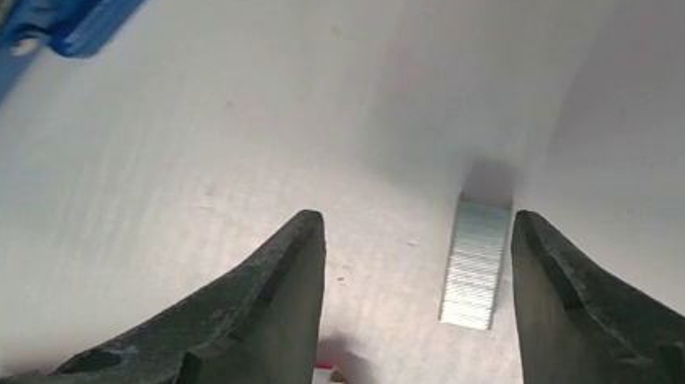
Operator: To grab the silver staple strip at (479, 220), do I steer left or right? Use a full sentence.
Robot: Aligning the TCP with the silver staple strip at (479, 220) requires a shift to the right.
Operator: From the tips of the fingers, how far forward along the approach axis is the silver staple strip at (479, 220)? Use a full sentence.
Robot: The along-axis distance from the fingertips to the silver staple strip at (479, 220) works out to 1.0 cm.
